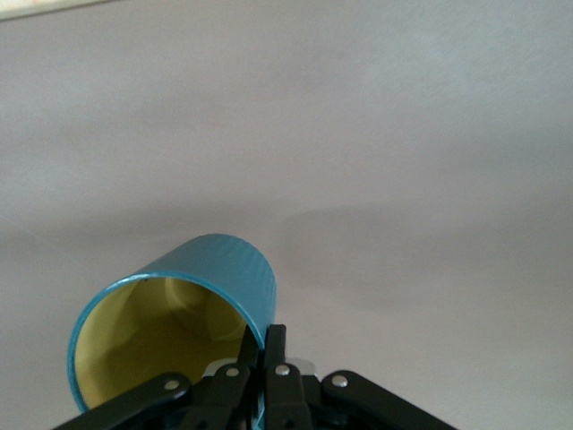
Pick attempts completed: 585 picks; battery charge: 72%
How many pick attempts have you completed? 585 picks
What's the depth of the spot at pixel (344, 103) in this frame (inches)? 11.9 inches
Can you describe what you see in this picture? My black gripper fingers are at a blue cup with a yellow inside, above a plain pale grey surface.
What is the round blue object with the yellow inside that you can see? A cup
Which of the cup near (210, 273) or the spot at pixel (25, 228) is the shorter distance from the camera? the cup near (210, 273)
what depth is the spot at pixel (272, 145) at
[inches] 12.4 inches
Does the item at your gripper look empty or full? It looks empty.
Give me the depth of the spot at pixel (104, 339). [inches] 6.2 inches
